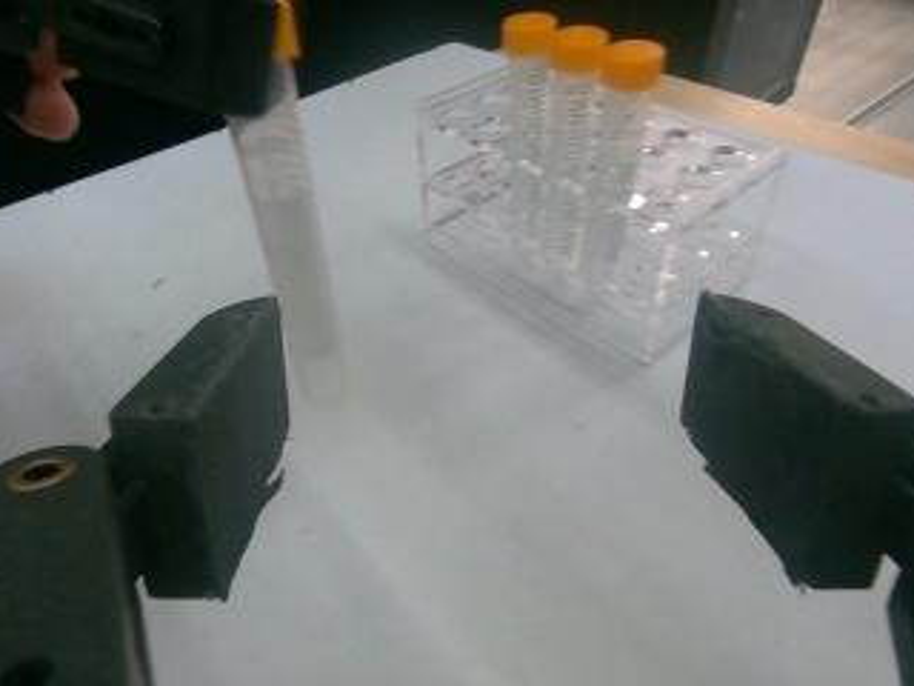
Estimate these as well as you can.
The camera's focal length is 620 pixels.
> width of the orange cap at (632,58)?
roughly 0.020 meters
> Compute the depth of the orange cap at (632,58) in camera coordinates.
It's roughly 0.214 meters from the lens.
